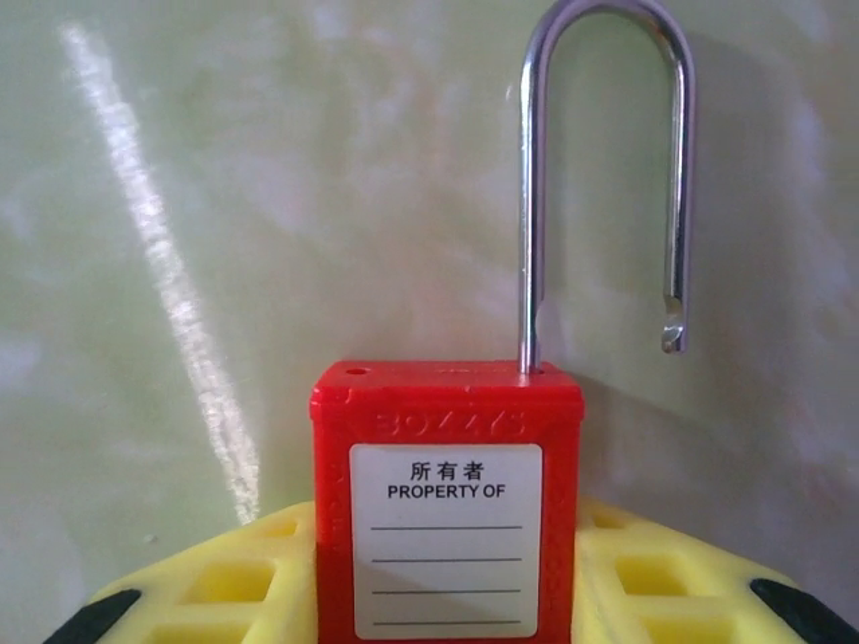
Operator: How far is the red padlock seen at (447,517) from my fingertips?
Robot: About 2.2 cm
